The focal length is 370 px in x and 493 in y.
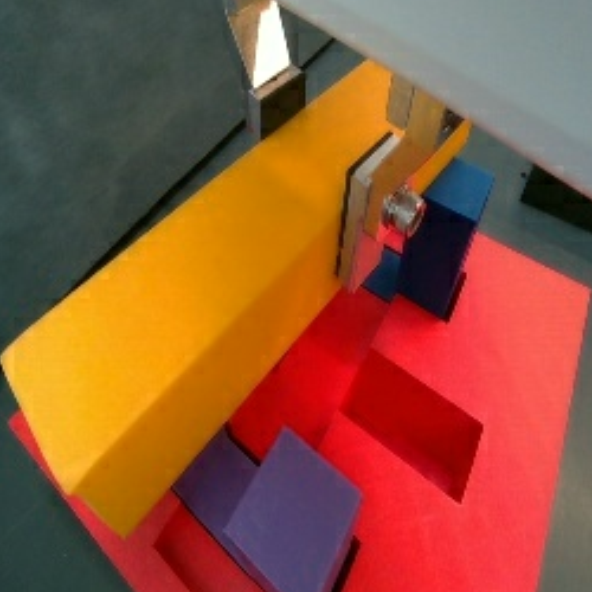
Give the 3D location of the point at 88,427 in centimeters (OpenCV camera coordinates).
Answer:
(-4.6, 2.2, 8.2)

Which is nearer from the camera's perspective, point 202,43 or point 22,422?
point 22,422

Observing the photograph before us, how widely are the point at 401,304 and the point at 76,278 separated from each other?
0.820 feet

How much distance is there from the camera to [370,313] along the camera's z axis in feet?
0.736

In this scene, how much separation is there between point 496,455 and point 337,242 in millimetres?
114

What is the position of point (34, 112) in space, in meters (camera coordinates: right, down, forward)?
(-0.203, -0.107, 0.284)

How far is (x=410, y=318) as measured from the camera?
209 mm

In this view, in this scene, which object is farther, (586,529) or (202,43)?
(202,43)

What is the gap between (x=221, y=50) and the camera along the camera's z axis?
1.271ft

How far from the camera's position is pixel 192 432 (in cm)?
10.7

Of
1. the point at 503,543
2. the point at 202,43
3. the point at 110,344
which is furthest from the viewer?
the point at 202,43

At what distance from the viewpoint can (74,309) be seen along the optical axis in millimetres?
97

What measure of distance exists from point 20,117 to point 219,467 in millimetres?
259

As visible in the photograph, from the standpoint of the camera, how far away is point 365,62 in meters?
0.160

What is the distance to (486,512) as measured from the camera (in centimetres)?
15.9

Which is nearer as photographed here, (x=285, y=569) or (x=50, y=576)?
(x=285, y=569)

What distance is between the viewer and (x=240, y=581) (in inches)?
6.15

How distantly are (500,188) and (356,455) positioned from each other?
0.887 ft

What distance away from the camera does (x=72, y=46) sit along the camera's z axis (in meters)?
0.304

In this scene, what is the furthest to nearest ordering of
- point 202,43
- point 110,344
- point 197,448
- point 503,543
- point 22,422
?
point 202,43 → point 22,422 → point 503,543 → point 197,448 → point 110,344

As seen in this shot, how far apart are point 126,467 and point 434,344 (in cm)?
16.2

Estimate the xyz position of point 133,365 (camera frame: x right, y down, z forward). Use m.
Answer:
(-0.040, 0.013, 0.090)

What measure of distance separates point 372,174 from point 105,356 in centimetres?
8.0
